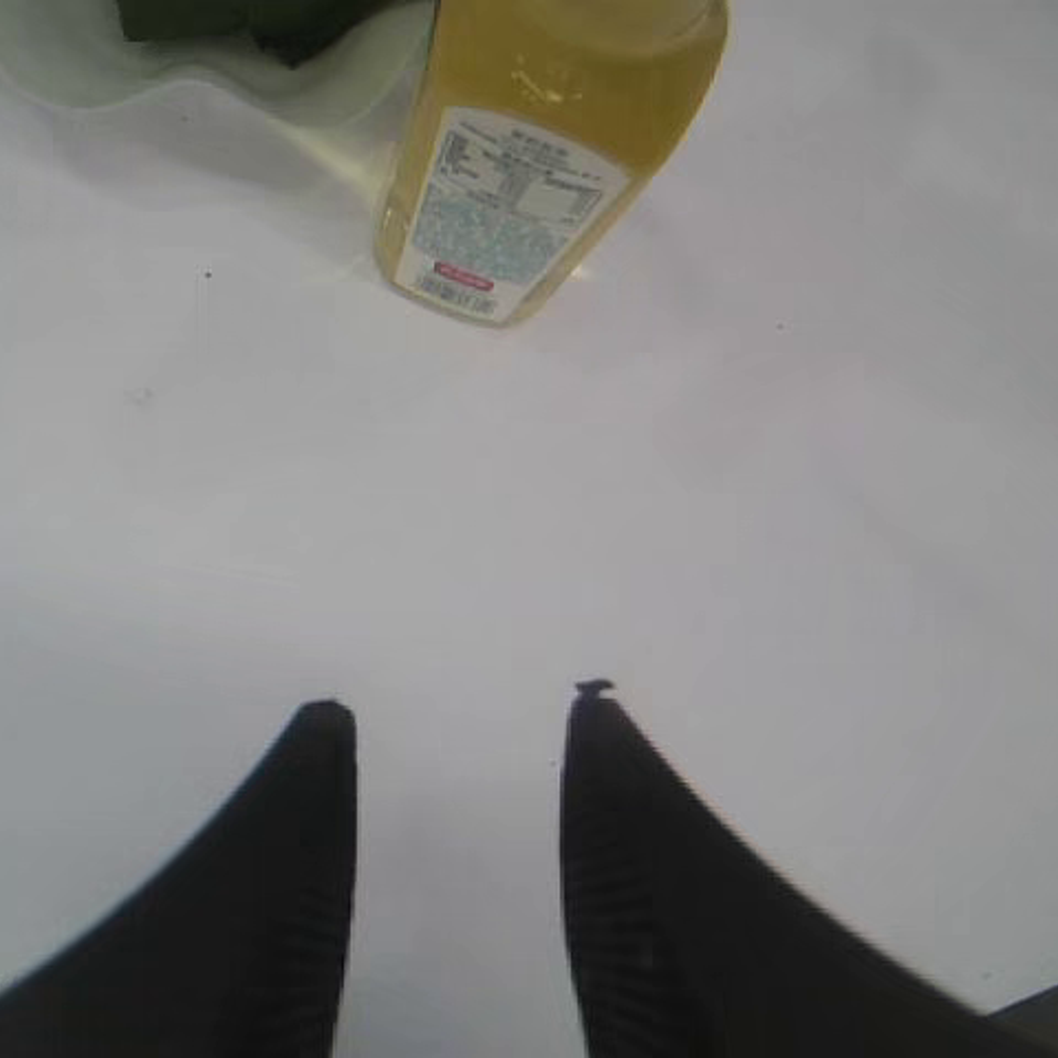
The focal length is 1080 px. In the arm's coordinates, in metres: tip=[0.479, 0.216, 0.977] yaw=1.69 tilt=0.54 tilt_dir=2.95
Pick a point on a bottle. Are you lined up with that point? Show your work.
Bottle: at (556, 104)
Where the gripper would land: (325, 696)
Error right in the image ≈ 0.035 m
Error up in the image ≈ 0.125 m
Image right, in the arm's axes = (cos(yaw), sin(yaw)) = (cos(1.69), sin(1.69)) = (-0.119, 0.993)
Image up, in the arm's axes = (-sin(yaw), cos(yaw)) = (-0.993, -0.119)
Move = error right * image right + error up * image up = 0.035 * (-0.119, 0.993) + 0.125 * (-0.993, -0.119) = (-0.128, 0.020) m
New position = tip + move = (0.479, 0.216) + (-0.128, 0.020) = (0.351, 0.236) m
Length of the move = sqrt((-0.128)^2 + 0.020^2) = 0.130 m
Lined up (within 0.02 m)? 0.130 >= 0.02, so no
